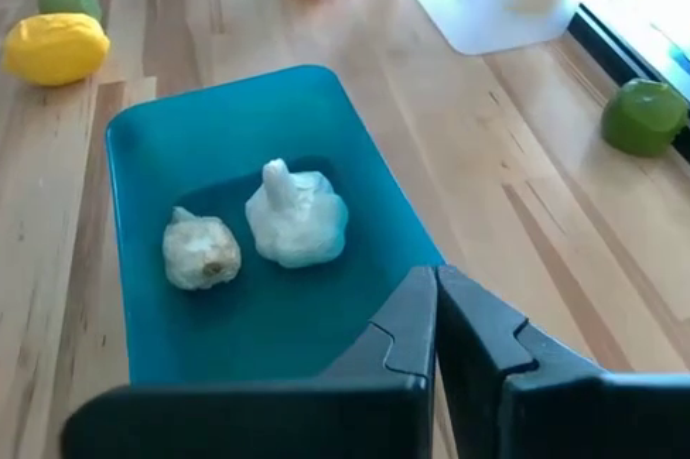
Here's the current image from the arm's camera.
Q: If the picture were rotated 90 degrees clockwise, would the green fruit at (645, 113) appear below or above the garlic bulb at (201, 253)?
A: below
Q: If a flashlight at the garlic bulb were aimed straight at the green fruit at (645, 113), which way across the photo would its beam point, right or left?
A: right
